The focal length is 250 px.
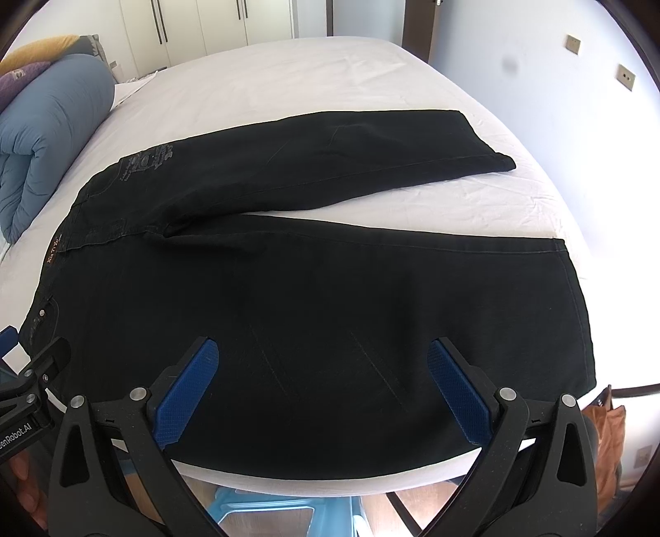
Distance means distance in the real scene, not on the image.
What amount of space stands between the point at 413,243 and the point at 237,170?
233 mm

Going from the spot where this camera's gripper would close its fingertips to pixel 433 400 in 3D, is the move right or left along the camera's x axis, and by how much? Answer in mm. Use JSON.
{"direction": "right", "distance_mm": 80}

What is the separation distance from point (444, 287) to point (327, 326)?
0.354 feet

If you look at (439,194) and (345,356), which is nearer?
(345,356)

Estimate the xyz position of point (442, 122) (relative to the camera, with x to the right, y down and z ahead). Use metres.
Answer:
(0.192, -0.238, 0.336)

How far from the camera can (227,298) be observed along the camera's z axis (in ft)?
0.712

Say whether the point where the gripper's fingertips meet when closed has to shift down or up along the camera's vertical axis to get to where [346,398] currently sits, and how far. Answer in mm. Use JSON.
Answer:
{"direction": "down", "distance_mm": 60}

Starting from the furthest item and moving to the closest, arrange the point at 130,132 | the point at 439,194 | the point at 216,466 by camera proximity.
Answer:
1. the point at 130,132
2. the point at 439,194
3. the point at 216,466

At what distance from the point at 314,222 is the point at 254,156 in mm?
153

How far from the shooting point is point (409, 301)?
0.203 m

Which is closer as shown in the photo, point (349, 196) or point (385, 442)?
point (385, 442)

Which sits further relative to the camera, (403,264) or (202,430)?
(403,264)

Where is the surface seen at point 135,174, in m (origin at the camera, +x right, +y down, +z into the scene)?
(-0.335, -0.164, 0.333)

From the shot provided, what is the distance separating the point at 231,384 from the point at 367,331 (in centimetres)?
11.8

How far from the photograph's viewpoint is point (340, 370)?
0.181 meters

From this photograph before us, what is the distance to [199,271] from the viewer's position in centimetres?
23.2

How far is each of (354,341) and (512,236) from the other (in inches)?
8.60

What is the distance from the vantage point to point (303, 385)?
177 millimetres

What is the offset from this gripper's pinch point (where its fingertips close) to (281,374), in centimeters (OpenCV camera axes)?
(-3.6, 4.5, 5.3)

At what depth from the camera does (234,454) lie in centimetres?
14.9

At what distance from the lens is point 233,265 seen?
0.231 meters

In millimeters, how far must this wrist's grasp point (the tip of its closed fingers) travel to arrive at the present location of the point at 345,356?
66

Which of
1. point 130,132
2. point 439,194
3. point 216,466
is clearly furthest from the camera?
point 130,132

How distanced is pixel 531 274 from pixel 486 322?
0.293 ft

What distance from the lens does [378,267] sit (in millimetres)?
221

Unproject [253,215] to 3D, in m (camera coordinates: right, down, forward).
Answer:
(-0.077, -0.056, 0.258)

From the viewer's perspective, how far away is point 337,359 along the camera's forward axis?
0.185 m
